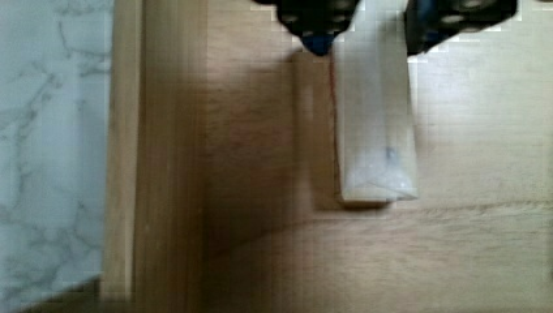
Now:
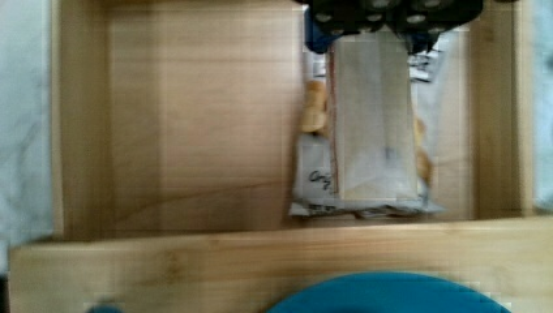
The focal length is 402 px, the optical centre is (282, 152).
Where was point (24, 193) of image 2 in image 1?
[22, 198]
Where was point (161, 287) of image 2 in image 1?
out of view
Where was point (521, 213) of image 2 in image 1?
out of view
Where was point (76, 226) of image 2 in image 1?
[153, 276]
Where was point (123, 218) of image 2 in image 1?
[219, 256]
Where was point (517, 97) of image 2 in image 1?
out of view
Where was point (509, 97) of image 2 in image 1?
out of view
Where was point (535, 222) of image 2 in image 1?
out of view
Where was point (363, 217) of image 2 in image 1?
out of view
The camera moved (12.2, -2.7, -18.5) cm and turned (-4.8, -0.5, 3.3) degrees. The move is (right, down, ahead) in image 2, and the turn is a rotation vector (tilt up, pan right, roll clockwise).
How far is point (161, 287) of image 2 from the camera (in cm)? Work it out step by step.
Same point in image 1: out of view, so can't triangulate
Estimated depth ~ 27.6 cm
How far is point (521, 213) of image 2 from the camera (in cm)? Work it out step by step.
Same point in image 1: out of view, so can't triangulate
Estimated depth ~ 28.5 cm
